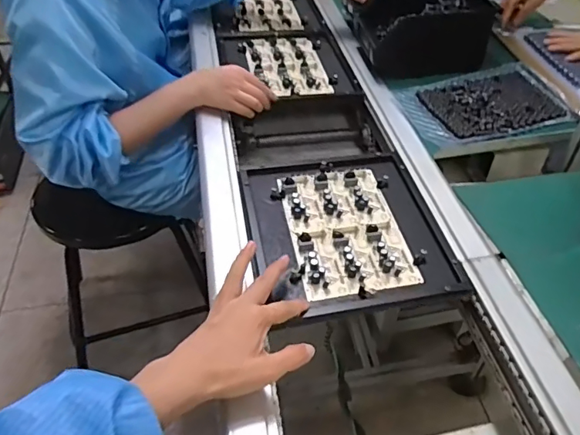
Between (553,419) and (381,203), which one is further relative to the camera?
(381,203)

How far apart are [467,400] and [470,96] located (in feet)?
2.376

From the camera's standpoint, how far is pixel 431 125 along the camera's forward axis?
73.3cm

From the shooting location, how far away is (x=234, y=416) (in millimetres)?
433

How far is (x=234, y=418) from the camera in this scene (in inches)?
17.03

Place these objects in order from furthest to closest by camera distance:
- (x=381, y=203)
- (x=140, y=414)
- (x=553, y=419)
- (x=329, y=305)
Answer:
1. (x=381, y=203)
2. (x=329, y=305)
3. (x=553, y=419)
4. (x=140, y=414)

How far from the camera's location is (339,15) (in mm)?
1018

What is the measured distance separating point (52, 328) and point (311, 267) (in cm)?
100.4

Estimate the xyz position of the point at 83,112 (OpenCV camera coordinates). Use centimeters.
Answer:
(-27.9, -14.4, 69.9)

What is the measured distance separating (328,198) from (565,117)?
0.424 m

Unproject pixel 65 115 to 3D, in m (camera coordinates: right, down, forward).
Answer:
(-0.293, -0.135, 0.676)

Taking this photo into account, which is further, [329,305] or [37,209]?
[37,209]

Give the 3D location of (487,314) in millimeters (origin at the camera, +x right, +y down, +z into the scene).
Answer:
(215, 105, 510)

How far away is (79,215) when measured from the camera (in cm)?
104.9

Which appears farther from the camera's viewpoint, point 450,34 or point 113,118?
point 450,34

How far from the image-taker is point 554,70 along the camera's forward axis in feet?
2.632

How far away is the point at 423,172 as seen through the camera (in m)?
0.669

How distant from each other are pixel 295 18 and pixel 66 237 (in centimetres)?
65.3

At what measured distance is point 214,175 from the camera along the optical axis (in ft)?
2.119

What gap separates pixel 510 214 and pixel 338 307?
29.1 cm

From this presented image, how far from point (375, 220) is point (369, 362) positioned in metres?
0.602

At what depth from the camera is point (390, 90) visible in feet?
2.647

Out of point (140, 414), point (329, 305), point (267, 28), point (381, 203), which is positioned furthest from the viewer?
point (267, 28)
